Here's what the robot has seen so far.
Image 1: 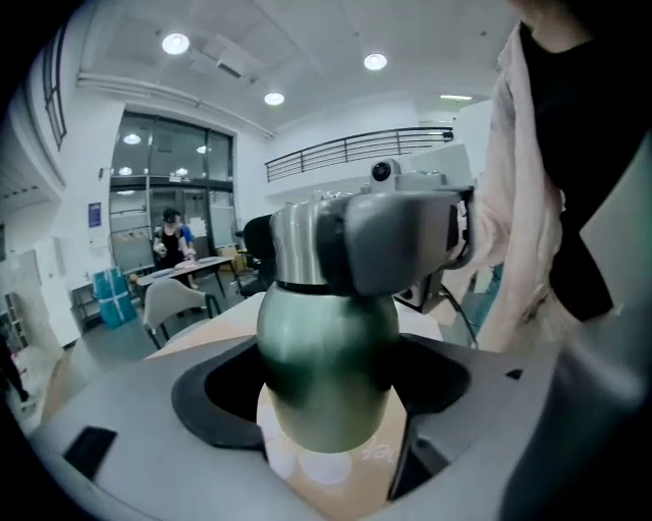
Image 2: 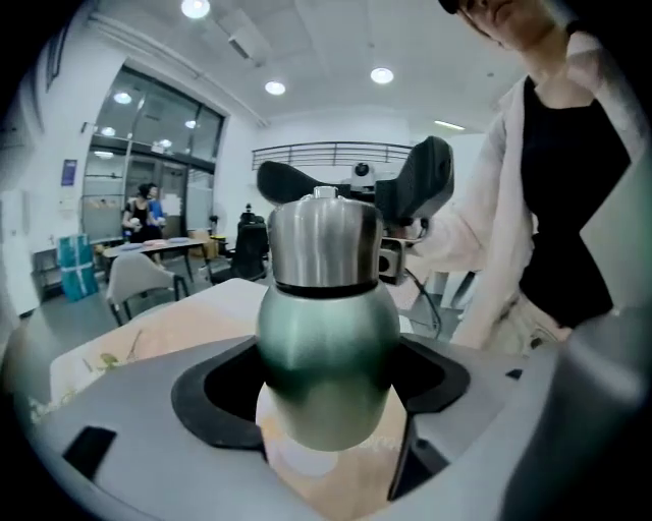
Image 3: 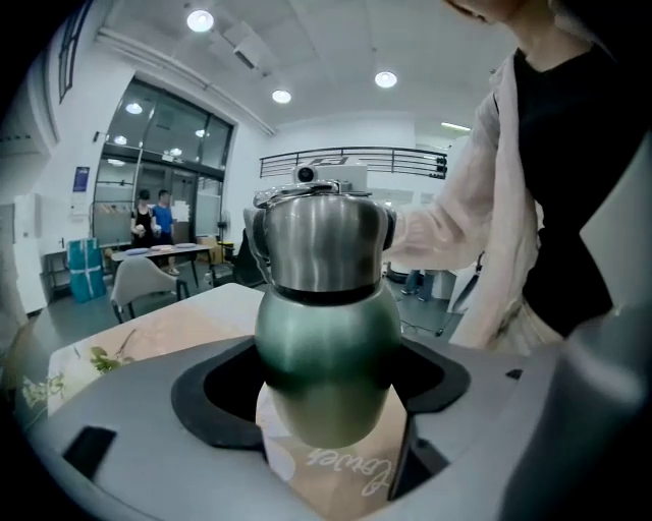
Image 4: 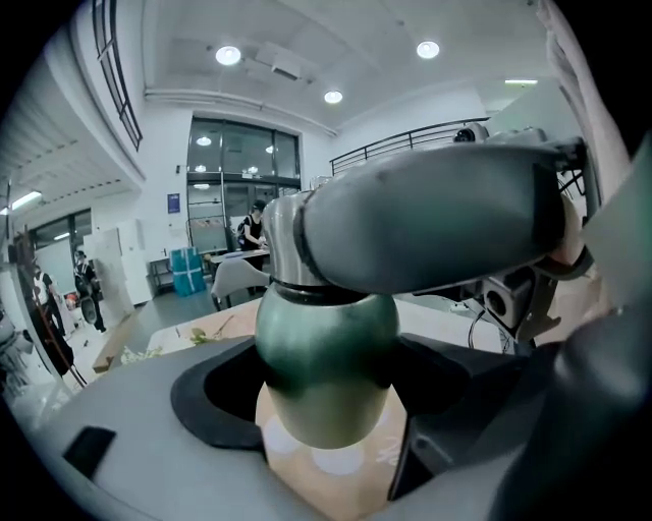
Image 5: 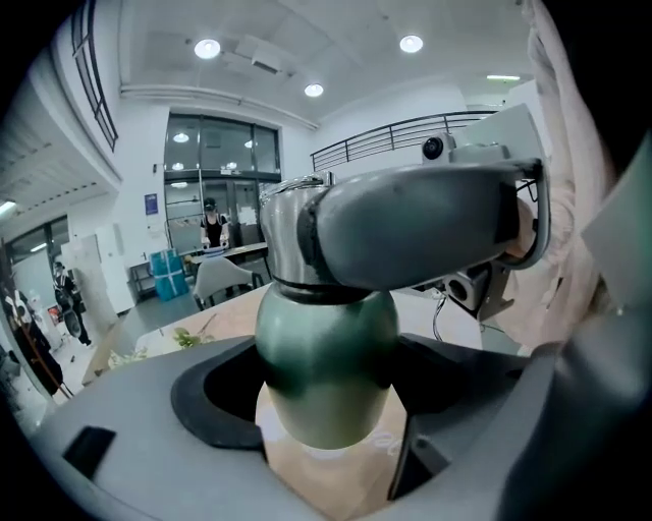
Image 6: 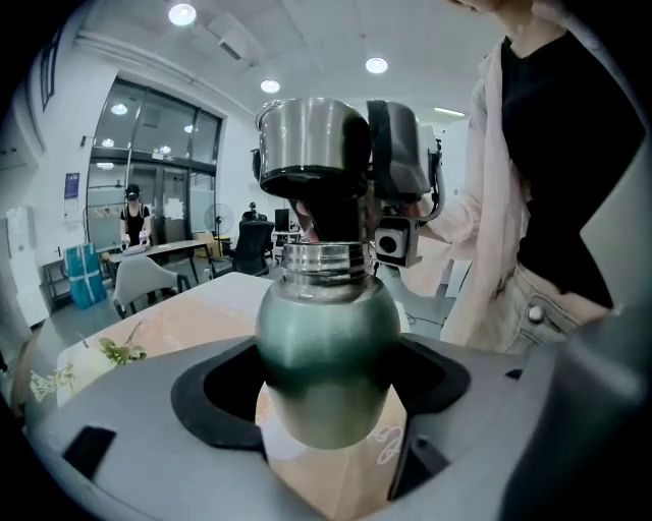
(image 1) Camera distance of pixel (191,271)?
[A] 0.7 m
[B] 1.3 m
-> B
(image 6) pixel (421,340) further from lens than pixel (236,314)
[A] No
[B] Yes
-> A
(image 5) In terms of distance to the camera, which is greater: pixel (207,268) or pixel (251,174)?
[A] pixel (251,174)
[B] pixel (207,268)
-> A
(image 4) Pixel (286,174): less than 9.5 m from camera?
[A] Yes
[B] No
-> A
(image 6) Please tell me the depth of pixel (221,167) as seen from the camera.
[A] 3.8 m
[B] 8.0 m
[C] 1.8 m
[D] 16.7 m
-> A
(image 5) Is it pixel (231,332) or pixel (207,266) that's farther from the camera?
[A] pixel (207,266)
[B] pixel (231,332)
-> A
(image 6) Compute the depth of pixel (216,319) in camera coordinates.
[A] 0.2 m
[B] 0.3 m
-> B
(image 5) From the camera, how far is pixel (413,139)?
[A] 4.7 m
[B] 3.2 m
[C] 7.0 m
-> B
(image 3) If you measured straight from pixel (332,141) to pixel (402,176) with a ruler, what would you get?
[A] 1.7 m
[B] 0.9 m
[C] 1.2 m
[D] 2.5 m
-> D
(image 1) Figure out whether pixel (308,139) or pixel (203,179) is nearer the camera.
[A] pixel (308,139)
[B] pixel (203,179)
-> B
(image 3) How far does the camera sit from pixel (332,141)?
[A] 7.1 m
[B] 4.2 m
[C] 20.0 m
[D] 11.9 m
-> B
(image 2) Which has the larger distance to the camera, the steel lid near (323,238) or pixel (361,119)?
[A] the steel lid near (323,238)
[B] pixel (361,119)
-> B
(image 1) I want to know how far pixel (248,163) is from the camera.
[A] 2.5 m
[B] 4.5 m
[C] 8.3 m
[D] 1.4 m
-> B
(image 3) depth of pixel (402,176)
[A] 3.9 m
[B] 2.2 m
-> A
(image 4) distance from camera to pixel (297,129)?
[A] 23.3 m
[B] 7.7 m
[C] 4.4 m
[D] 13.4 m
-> C
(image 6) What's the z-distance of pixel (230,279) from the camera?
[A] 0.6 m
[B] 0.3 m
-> A
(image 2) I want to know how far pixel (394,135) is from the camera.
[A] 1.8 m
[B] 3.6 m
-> B
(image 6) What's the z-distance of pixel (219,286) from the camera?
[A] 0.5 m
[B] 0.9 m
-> A
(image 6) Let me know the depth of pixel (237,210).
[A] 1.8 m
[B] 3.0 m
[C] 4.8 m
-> C
